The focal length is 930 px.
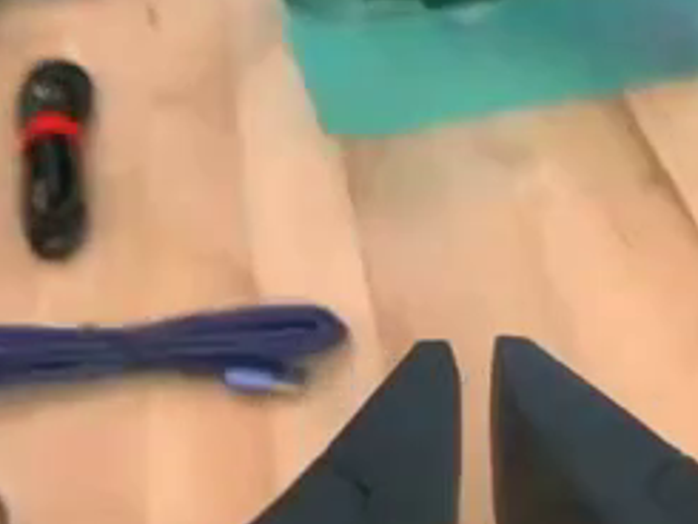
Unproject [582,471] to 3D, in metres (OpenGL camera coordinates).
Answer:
(0.019, -0.017, -0.074)

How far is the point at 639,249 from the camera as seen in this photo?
0.38m

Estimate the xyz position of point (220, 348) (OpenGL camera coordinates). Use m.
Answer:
(-0.049, -0.033, -0.361)

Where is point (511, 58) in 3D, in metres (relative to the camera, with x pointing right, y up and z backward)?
(0.073, 0.091, -0.410)

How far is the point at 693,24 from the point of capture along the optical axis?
1.350 feet

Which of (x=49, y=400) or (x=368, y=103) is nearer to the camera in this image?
(x=49, y=400)

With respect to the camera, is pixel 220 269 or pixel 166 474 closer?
pixel 166 474

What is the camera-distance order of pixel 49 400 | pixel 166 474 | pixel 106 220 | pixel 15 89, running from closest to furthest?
pixel 166 474 < pixel 49 400 < pixel 106 220 < pixel 15 89

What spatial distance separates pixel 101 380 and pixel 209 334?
47 millimetres

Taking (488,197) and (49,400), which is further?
(488,197)

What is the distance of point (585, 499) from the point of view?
0.07m

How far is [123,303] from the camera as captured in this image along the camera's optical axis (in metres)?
0.40

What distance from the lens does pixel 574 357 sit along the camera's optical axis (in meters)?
0.35

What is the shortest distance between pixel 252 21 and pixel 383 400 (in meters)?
0.46

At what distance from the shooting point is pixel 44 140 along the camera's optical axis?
0.43m

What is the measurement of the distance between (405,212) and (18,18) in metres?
0.29

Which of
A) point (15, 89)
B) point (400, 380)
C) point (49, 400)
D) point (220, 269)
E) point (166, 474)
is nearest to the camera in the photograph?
point (400, 380)

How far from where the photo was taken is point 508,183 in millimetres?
409

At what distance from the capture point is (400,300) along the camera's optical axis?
0.38 meters

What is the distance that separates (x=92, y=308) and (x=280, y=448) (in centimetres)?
11.1

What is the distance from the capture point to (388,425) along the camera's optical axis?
82 mm

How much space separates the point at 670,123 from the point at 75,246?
275mm
